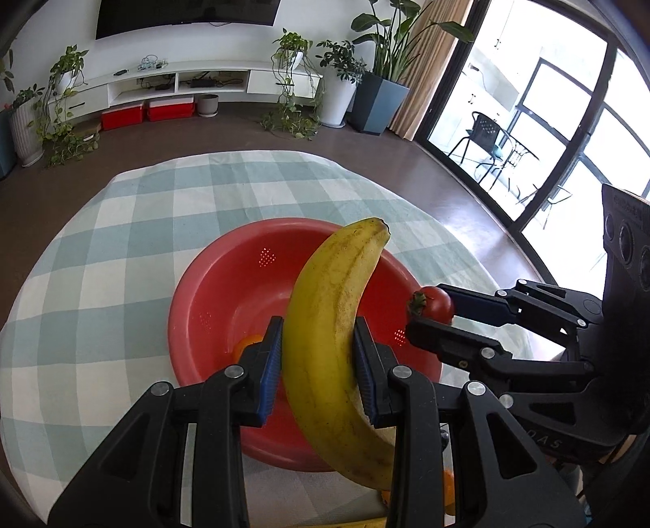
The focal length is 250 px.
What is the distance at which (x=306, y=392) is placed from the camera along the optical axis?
0.09 meters

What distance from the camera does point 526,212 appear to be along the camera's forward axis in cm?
146.2

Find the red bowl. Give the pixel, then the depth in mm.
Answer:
(211, 284), 174 mm

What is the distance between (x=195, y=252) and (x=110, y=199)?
168 millimetres

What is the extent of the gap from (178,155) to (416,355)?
1428 millimetres

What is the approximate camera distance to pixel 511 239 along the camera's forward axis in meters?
1.64

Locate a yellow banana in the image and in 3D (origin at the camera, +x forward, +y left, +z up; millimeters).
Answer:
(329, 325), at (105, -5, -28)

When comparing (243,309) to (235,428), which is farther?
(243,309)

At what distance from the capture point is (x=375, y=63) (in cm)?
156.1

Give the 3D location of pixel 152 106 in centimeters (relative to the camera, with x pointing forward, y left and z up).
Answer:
(122.5, 114.2, 107.1)

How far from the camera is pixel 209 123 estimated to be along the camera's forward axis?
143.6 cm

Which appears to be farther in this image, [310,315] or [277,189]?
[277,189]

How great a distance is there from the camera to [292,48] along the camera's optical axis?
1240 millimetres

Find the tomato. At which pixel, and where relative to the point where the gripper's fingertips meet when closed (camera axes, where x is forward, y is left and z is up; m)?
[434,303], offset (0.002, -0.068, 0.010)

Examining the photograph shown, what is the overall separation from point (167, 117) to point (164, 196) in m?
1.68

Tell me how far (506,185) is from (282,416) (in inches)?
127.12

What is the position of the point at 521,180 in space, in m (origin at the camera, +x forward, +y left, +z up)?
(2.136, -2.423, 0.942)

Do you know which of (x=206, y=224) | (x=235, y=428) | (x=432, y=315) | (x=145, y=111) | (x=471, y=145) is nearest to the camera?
(x=235, y=428)

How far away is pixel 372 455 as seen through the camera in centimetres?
7.7

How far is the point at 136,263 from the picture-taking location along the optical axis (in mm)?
207
